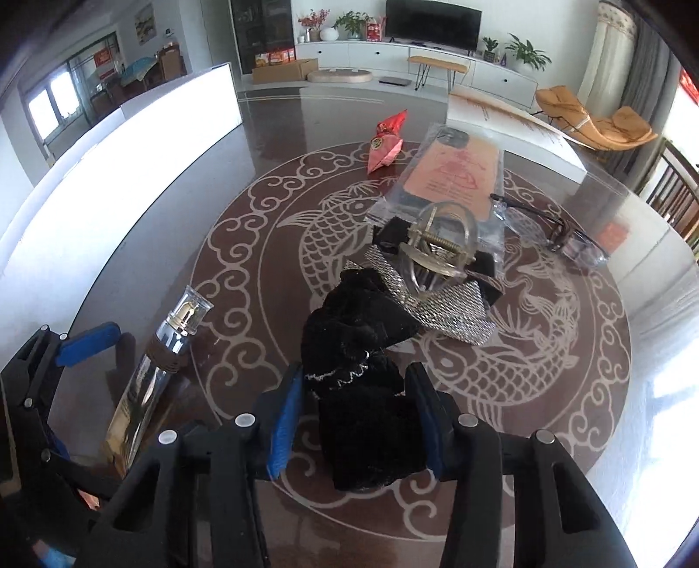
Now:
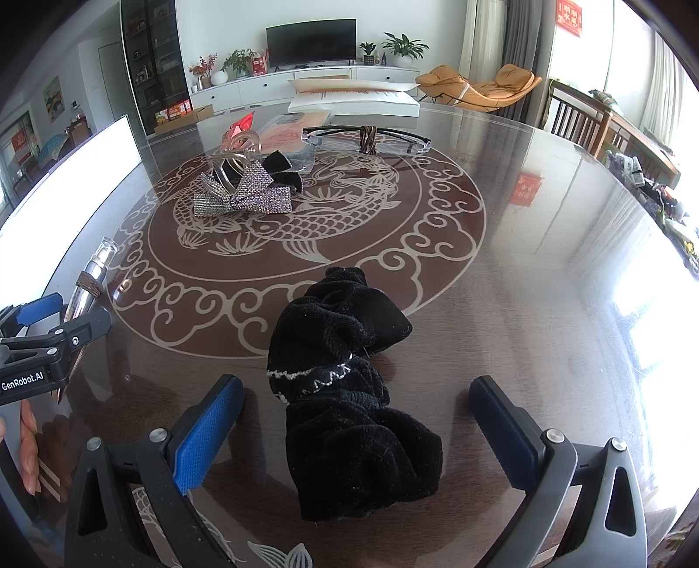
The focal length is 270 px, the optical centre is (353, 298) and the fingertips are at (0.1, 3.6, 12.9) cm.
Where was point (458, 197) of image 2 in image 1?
[618, 356]
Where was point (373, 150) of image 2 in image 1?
[559, 248]
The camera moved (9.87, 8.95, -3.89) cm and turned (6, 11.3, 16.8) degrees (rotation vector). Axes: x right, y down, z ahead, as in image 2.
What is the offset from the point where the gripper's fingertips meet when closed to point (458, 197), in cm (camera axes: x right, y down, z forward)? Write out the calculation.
Same point in image 1: (618, 356)
Lens distortion: large, but it has little effect on this depth
Without the rotation = (618, 356) rotated by (-6, -11.3, -16.8) degrees = (540, 313)
Disparity in y = 313 - 197 = 116 px
Pixels from centre = 313 - 298 = 15 px
Depth = (focal length × move down - pixels from centre × move ahead) / disparity = (270 × 8.95 - 15 × (-3.89)) / 116 = (2416.5 - (-58.35)) / 116 = 2474.85 / 116 = 21.3 cm
Right of the camera ≈ 9.4 cm
Down from the camera ≈ -9.0 cm
From the fingertips = (right, down, depth) - fingertips = (9.4, -9.0, 21.3) - (0.1, 3.6, 12.9) = (9.3, -12.6, 8.4) cm
Between the fingers? no
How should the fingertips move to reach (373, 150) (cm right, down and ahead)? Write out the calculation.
Same point in image 1: (559, 248)
Lens distortion: too large to triangulate
Depth by eye ≈ 24.7 cm
Right of the camera ≈ 2.1 cm
Down from the camera ≈ -15.3 cm
From the fingertips = (right, down, depth) - fingertips = (2.1, -15.3, 24.7) - (0.1, 3.6, 12.9) = (2.0, -18.9, 11.8) cm
Between the fingers? no
